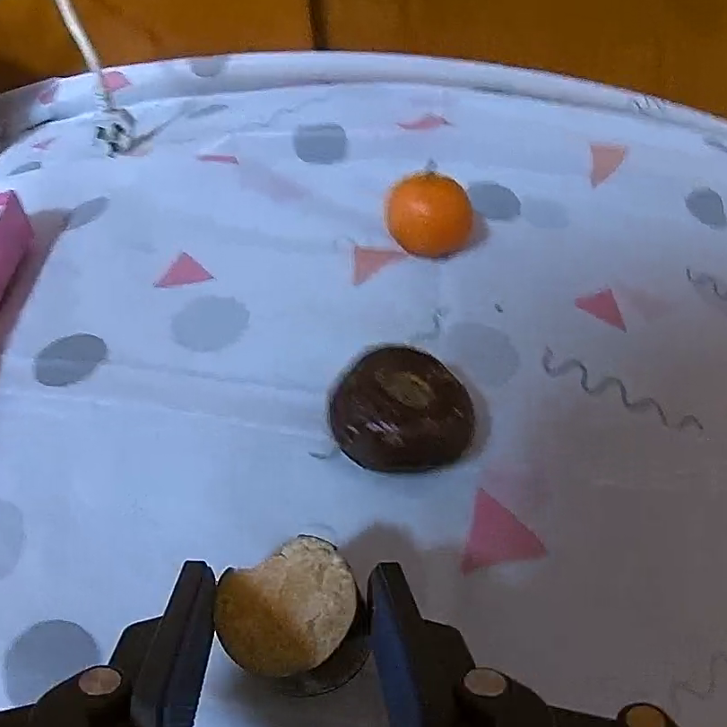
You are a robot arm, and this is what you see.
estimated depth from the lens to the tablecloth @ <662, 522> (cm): 14.5
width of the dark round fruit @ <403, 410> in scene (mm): 44
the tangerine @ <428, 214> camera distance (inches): 8.4
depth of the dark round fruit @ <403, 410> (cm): 15.4
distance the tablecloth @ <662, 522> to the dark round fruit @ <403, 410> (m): 0.093
